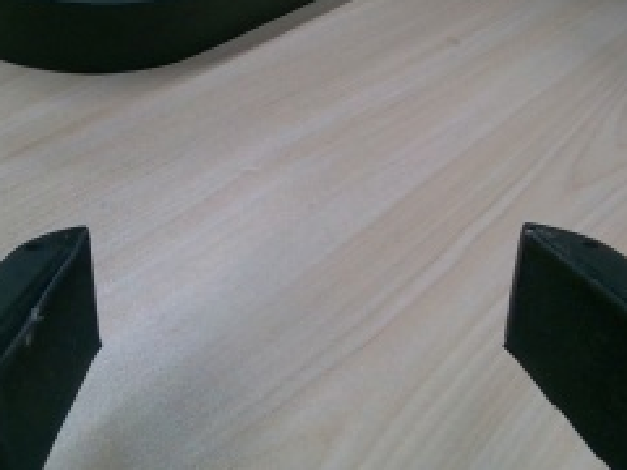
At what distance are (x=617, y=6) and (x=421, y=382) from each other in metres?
0.256

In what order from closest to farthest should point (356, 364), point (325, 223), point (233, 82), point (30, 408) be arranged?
point (30, 408)
point (356, 364)
point (325, 223)
point (233, 82)

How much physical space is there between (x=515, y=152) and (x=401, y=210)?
0.208ft

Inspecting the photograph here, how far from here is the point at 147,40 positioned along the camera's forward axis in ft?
0.611

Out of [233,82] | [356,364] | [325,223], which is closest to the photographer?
[356,364]

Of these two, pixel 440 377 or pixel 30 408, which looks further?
pixel 440 377

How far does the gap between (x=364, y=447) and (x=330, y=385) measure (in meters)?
0.018

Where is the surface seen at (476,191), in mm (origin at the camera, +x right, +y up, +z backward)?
(58, 16, -214)

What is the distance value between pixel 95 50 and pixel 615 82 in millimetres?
232

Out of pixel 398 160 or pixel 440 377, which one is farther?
pixel 398 160

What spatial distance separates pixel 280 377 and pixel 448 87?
14.6 centimetres

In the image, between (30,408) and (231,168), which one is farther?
(231,168)

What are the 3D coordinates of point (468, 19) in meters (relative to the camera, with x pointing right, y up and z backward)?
(0.071, 0.100, -0.271)

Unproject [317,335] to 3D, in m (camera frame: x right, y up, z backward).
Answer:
(0.001, -0.029, -0.166)

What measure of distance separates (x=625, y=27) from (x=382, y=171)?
18.9cm

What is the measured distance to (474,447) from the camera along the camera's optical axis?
0.535 feet

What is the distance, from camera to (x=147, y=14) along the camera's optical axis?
177 mm

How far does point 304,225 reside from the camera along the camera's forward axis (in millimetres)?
184

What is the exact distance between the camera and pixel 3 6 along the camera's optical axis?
16.2cm

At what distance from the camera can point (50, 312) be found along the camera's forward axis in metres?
0.078

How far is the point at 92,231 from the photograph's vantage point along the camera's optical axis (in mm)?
160

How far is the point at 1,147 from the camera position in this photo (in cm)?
16.4

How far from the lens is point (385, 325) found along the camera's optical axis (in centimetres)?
17.4
